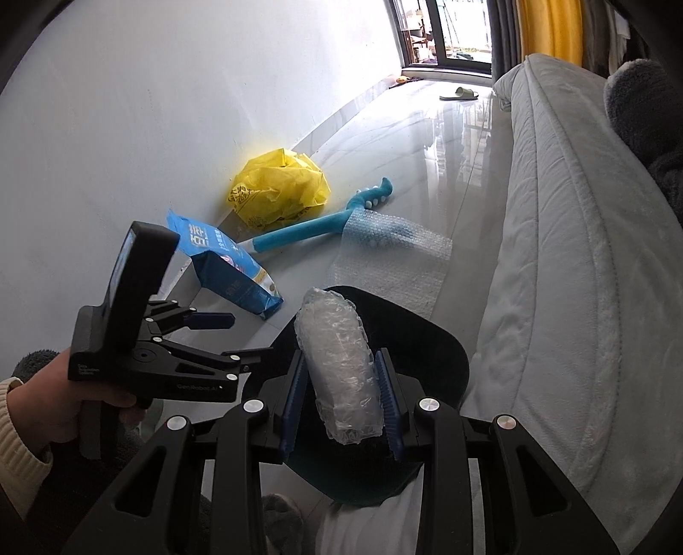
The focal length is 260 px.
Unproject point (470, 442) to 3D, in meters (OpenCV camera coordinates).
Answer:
(0.039, 0.046, 0.061)

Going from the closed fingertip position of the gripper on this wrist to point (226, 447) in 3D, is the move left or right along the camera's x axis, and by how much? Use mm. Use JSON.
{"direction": "left", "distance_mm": 32}

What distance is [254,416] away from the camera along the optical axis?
71mm

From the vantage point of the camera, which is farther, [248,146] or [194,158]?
[248,146]

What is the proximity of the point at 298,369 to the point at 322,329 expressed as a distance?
2.0 centimetres

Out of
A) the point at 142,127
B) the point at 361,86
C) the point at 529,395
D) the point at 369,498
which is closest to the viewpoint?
the point at 529,395

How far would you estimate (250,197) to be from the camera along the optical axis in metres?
0.754

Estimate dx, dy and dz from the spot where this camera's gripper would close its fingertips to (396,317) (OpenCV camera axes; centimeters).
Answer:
(6.2, -0.2, 16.9)

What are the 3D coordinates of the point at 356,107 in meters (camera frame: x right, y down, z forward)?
(0.084, -1.019, 1.226)

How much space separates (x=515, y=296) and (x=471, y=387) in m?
0.099

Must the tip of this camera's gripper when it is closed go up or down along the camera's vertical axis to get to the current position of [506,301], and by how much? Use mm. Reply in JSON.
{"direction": "up", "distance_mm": 23}

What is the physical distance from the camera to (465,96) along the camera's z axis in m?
1.102

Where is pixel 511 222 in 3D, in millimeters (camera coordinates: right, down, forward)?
(249, -96, 318)

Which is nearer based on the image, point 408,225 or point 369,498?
point 369,498

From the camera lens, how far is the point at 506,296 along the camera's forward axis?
0.232m

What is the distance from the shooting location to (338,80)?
40.81 inches

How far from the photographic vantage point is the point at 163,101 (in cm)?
47.8

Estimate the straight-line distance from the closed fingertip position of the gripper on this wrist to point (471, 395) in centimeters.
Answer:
16.3

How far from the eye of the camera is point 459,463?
5.0 centimetres

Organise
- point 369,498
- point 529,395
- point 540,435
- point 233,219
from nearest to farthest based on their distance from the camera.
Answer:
point 540,435 < point 529,395 < point 369,498 < point 233,219

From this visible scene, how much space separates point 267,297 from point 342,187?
0.491 metres

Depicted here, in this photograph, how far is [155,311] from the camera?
0.197m

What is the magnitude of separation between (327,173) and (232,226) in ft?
1.385

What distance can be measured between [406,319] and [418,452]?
9.17 inches

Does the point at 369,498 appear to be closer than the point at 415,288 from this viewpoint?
Yes

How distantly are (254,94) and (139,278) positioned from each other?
0.946 m

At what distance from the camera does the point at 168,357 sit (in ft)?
0.449
